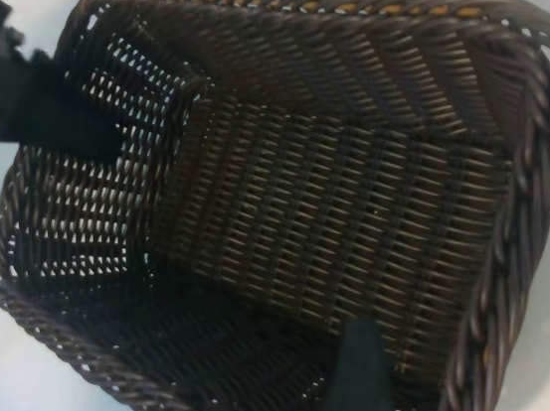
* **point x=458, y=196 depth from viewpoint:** 28 centimetres
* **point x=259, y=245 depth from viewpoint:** 33 centimetres
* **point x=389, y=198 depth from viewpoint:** 30 centimetres
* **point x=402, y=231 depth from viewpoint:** 29 centimetres
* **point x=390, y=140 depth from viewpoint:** 31 centimetres
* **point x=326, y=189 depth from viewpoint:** 32 centimetres
